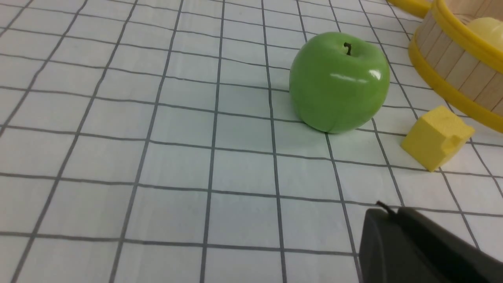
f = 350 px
> width of the yellow cube (inches)? Digits only.
1.6
> Which of the basket @ <456, 61> and the yellow cube is the camera farther from?
basket
